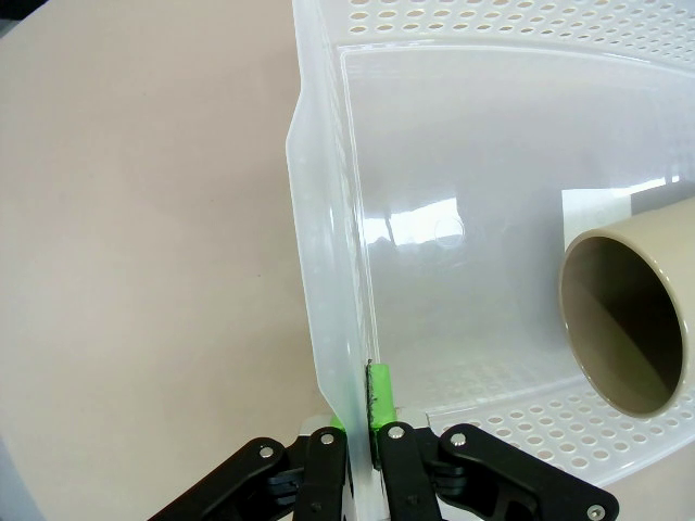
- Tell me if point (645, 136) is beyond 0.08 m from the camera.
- yes
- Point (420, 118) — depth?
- ~0.184 m
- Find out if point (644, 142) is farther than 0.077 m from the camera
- yes
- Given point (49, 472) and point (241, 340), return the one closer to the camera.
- point (241, 340)
